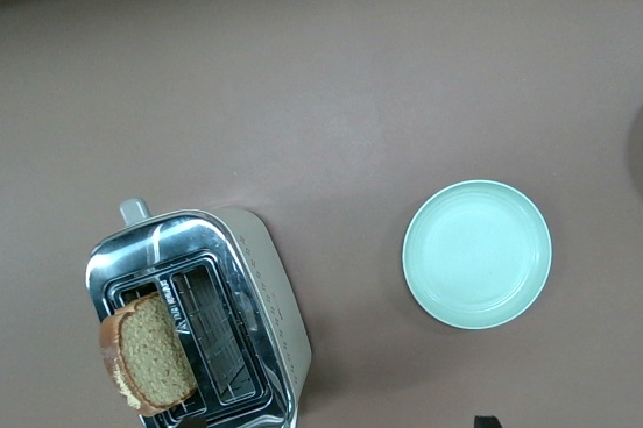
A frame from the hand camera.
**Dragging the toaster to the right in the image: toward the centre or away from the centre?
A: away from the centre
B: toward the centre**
B: toward the centre

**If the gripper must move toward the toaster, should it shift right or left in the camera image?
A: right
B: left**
B: left

